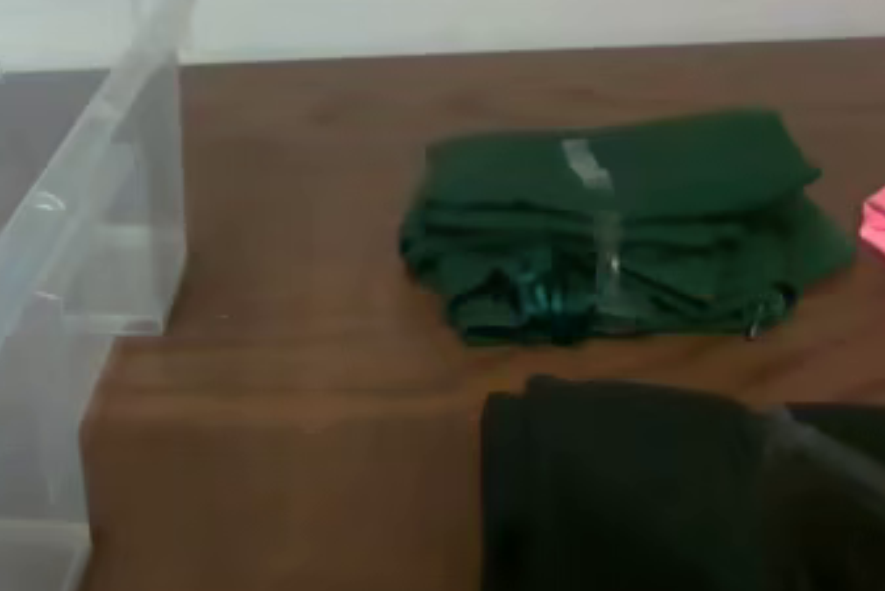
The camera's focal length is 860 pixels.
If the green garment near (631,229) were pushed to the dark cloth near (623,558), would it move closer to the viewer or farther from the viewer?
closer
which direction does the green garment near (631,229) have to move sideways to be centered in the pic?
left
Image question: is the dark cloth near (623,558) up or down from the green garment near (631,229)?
down
